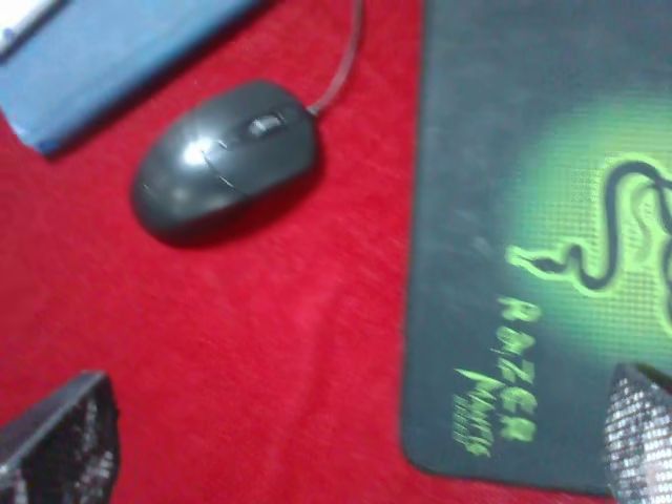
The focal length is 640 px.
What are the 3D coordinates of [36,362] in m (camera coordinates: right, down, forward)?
(-0.175, 0.064, 0.375)

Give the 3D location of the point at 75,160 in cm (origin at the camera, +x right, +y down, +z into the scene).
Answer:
(-15.5, -5.5, 38.0)

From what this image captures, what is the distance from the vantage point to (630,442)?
121 millimetres

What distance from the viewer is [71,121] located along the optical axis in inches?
14.36

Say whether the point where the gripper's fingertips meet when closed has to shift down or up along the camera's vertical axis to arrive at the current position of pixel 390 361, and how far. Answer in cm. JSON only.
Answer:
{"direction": "down", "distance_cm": 3.0}

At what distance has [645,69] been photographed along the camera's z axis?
345 millimetres

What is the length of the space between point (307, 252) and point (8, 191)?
0.604ft

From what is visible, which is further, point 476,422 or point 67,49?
point 67,49

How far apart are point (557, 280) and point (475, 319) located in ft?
0.155

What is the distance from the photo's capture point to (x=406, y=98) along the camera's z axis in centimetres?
36.0

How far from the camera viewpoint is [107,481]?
0.121m

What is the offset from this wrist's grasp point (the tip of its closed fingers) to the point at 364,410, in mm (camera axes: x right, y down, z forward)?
(12, 56, 229)

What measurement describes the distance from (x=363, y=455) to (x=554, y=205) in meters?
0.169

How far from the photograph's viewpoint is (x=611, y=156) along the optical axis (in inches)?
13.47

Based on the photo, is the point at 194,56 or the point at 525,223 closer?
the point at 525,223

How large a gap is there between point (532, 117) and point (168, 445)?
0.271m

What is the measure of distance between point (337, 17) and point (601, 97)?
15.2 cm

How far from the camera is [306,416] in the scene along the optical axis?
0.353m

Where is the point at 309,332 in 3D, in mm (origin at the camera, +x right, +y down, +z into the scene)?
(-16, 45, 357)

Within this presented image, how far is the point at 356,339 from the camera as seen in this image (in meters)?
0.354

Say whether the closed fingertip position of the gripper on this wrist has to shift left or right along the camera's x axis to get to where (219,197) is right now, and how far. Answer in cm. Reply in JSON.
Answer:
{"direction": "left", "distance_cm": 6.5}

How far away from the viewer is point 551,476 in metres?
0.332

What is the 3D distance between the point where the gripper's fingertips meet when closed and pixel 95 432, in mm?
46

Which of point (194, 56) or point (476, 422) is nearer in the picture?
point (476, 422)

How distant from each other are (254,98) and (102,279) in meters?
0.138
